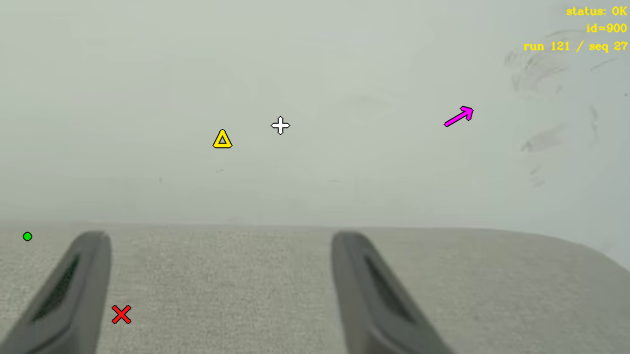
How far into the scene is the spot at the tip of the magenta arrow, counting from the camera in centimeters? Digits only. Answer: 66.3
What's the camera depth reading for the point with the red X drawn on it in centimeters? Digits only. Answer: 34.1
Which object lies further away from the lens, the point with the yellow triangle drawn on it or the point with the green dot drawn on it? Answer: point with the yellow triangle drawn on it
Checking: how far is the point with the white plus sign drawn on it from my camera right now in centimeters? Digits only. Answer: 63.8
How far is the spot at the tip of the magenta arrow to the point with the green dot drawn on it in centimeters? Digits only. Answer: 48.7
